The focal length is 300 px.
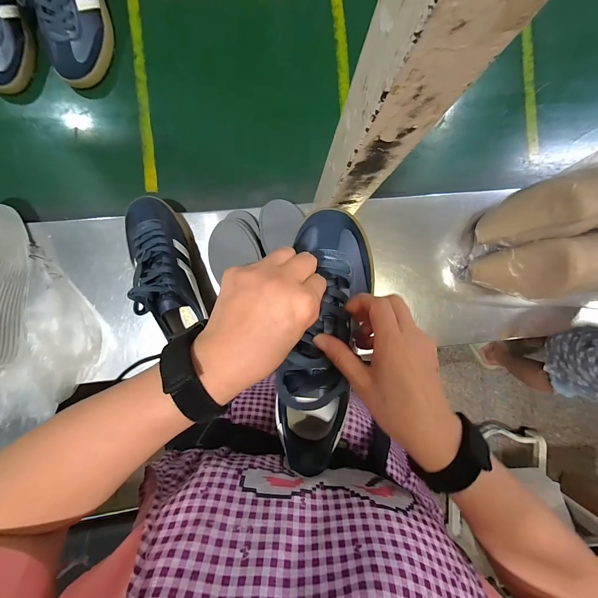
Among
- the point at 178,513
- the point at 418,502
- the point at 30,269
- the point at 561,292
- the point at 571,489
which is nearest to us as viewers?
the point at 178,513

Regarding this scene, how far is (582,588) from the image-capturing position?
0.218 metres

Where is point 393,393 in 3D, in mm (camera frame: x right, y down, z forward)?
(71, 71, 224)

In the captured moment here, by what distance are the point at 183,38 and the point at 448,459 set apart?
0.657 meters

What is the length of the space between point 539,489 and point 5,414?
1731mm

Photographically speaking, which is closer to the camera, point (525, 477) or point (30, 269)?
point (30, 269)

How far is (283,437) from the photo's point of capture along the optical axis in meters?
0.294

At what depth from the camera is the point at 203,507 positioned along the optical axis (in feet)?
0.682

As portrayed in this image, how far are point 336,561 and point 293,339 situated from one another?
0.469 feet

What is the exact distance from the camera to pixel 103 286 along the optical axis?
1.612ft

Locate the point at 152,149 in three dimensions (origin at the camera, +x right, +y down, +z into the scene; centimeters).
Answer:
(-25.2, -25.8, 51.2)

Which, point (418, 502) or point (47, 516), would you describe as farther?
point (418, 502)

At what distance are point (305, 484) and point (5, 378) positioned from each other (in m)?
0.457

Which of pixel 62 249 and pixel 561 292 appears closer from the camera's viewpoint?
pixel 561 292

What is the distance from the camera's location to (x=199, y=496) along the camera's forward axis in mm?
217

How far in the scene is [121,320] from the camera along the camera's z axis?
1.615 ft

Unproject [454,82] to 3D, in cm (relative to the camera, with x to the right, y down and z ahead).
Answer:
(6.7, -9.3, 12.8)

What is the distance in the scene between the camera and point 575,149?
56.7 centimetres

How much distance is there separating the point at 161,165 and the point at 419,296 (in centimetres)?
51.7

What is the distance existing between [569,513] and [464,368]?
23.93 inches

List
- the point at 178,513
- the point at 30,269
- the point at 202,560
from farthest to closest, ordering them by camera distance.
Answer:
the point at 30,269 > the point at 178,513 > the point at 202,560

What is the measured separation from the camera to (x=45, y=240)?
0.484m

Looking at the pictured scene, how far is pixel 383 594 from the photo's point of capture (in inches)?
6.65
